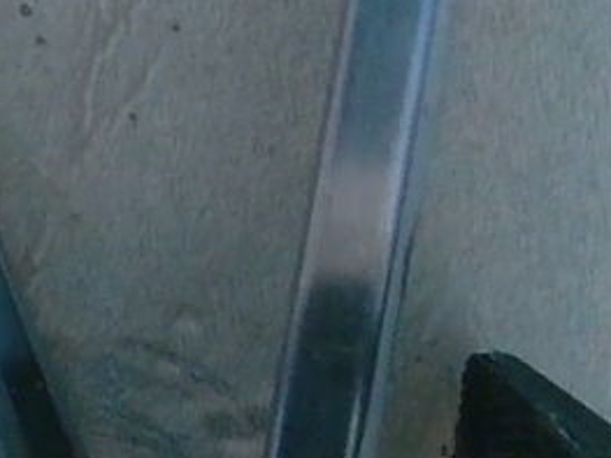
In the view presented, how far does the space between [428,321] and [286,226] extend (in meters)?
0.018

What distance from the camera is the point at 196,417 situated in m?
0.102

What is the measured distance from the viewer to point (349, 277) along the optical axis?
0.080 metres

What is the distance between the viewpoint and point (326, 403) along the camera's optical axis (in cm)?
8.2

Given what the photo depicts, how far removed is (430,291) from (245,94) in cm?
2.9

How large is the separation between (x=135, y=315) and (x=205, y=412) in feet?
0.043

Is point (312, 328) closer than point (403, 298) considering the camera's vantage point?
Yes

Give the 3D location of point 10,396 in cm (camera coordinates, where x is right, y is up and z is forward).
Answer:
(-3.1, -1.8, 9.4)

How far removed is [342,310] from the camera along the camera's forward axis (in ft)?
0.264

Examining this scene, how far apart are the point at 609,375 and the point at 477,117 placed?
3.0 centimetres

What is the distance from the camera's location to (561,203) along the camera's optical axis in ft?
0.330

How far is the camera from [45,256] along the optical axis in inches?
3.87

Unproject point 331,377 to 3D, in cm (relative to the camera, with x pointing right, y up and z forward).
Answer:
(0.2, -1.2, 8.1)

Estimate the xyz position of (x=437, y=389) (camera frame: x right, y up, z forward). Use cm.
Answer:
(1.3, -1.7, 10.4)

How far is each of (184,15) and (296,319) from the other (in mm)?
35

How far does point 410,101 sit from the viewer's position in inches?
3.09

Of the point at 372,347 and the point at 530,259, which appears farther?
the point at 530,259

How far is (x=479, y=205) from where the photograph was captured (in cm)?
10.0

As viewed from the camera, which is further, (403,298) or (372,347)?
(403,298)

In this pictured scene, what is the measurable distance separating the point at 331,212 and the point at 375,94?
0.035 ft

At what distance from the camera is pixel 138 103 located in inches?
3.78
